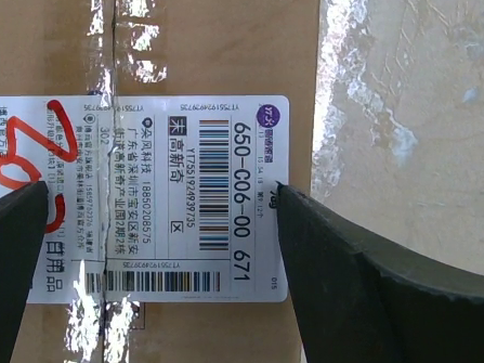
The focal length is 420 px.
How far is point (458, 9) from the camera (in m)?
0.240
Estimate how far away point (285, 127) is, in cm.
15.2
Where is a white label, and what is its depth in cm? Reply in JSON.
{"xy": [162, 217], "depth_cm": 15.3}
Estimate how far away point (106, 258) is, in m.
0.153
